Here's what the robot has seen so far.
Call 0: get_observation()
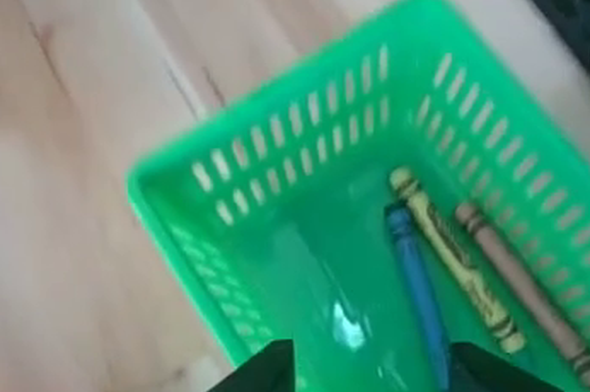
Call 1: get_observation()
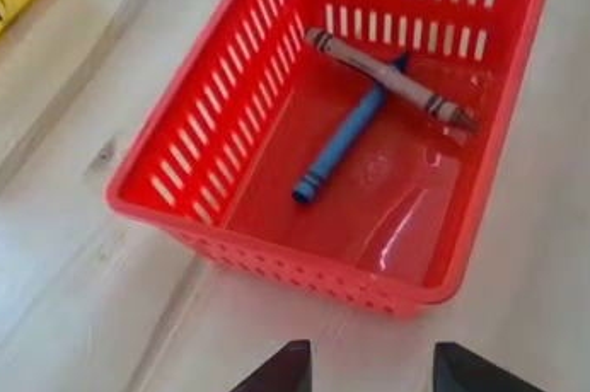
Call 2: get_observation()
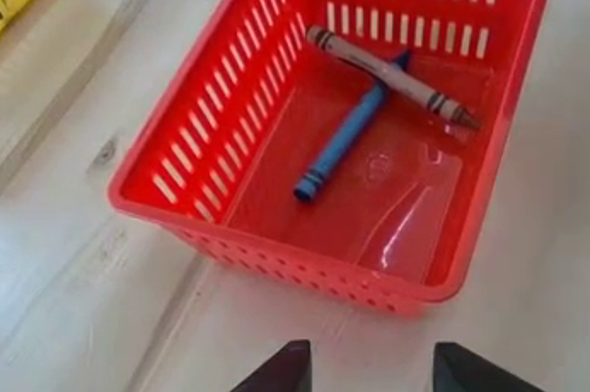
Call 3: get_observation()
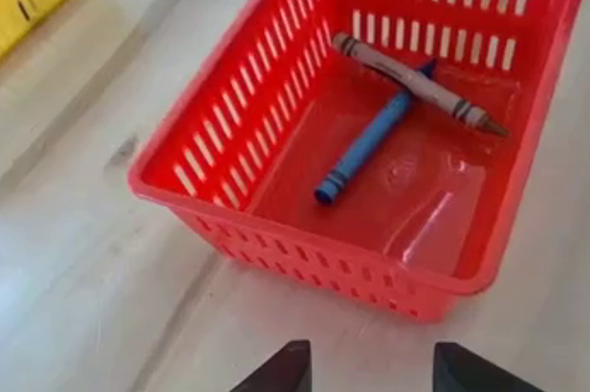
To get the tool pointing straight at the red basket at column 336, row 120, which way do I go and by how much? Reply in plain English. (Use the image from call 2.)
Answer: Move the gripper 0 centimeters left and 3 centimeters up.
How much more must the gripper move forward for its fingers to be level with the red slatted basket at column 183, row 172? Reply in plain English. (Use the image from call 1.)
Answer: Close to 10 centimeters.
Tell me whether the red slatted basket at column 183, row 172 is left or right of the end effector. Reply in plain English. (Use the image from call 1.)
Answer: For the red slatted basket at column 183, row 172, it's left.
